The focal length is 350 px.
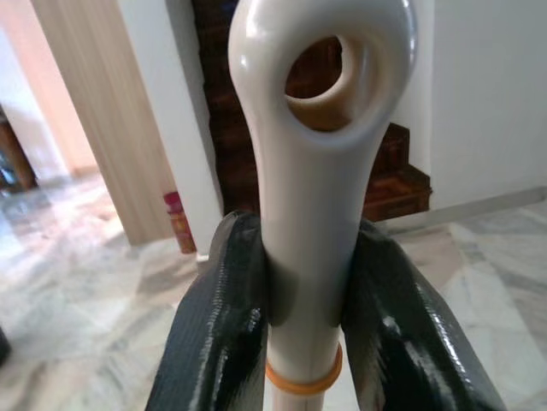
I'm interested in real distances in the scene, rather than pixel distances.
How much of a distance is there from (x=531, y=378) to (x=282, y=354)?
1.043m

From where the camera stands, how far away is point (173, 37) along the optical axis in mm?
1048

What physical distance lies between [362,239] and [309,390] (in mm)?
49

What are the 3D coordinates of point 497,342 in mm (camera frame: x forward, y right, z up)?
(921, 584, -366)

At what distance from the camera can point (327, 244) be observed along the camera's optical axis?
0.225ft

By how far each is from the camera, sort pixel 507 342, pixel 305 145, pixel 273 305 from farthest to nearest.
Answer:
pixel 507 342 > pixel 273 305 > pixel 305 145

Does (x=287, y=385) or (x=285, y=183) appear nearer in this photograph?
(x=285, y=183)

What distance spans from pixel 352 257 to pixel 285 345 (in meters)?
0.031

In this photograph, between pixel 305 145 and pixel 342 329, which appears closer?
pixel 305 145

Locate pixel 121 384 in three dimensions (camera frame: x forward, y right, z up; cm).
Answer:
(99.4, -44.7, -51.6)

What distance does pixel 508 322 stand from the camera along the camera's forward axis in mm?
963

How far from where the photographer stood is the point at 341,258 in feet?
0.233

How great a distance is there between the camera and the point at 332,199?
0.204ft

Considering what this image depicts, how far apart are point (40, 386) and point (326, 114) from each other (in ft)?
4.344

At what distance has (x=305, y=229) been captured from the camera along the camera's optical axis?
0.218ft

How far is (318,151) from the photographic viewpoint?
0.058m

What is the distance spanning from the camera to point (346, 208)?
65 millimetres

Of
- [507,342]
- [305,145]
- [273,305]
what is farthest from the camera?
[507,342]

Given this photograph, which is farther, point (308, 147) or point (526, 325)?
point (526, 325)

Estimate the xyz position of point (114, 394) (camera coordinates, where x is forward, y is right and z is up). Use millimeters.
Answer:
(970, -458, -533)

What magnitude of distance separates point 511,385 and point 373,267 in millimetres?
1033

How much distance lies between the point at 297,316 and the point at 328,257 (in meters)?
0.019

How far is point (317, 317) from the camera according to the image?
8.0 cm
